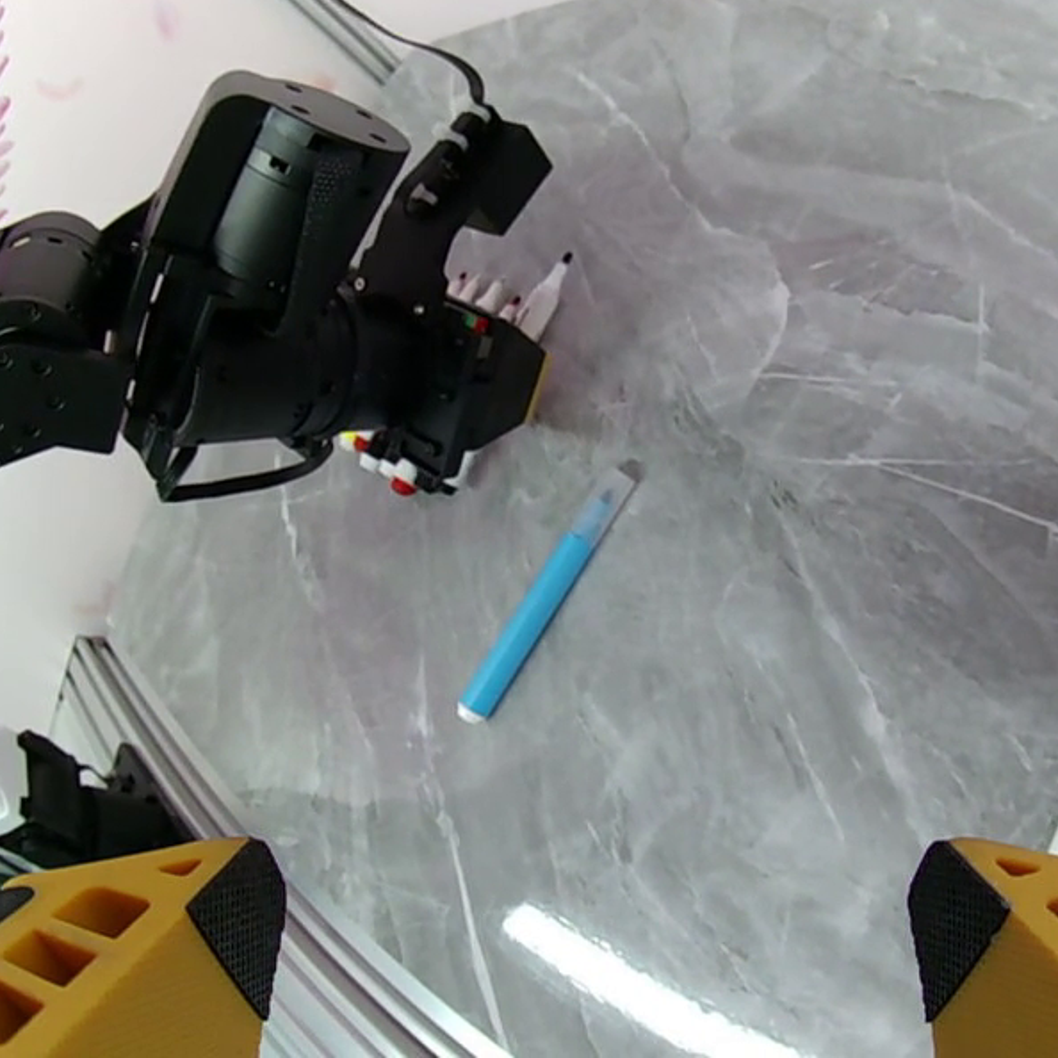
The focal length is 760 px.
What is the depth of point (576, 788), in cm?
30.7
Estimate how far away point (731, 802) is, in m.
0.271
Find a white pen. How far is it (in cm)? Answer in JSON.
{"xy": [540, 303], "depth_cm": 42.2}
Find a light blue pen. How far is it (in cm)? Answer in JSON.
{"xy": [610, 496], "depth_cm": 34.3}
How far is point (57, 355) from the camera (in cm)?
17.1
